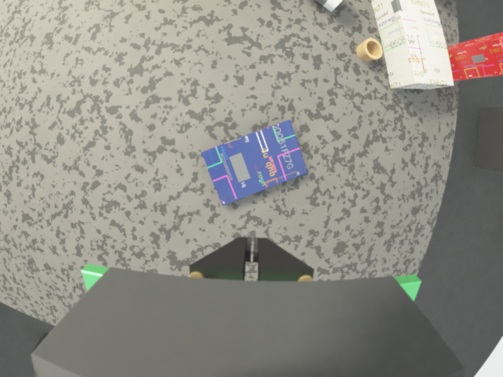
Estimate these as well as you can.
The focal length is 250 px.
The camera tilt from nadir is 14°.
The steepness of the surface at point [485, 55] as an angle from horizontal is 90°.
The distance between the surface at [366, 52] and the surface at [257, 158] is 22 cm.
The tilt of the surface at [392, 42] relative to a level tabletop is 90°.
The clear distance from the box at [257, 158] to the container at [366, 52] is 15 cm.
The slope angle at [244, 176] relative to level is 0°.
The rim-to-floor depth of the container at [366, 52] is 2 cm.
